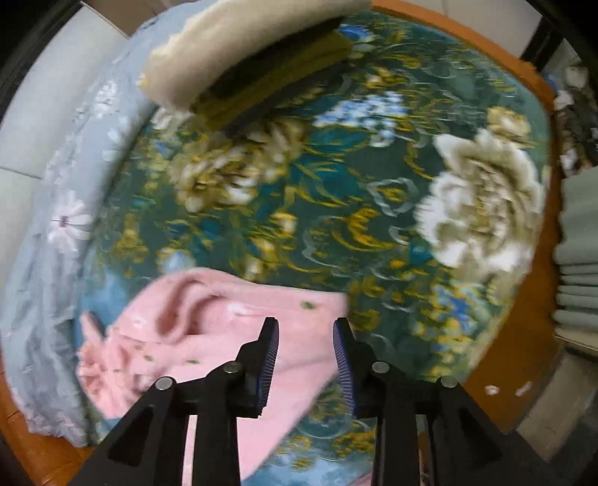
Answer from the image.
Q: How far are point (270,85) and point (472,252) from each other?
Options: 245 mm | 354 mm
A: 354 mm
Q: Give me the range from the camera to point (304,369).
Options: 142 mm | 1016 mm | 527 mm | 274 mm
A: 274 mm
Q: Depth reading at point (270,85)?
Options: 456 mm | 816 mm | 142 mm | 254 mm
A: 254 mm
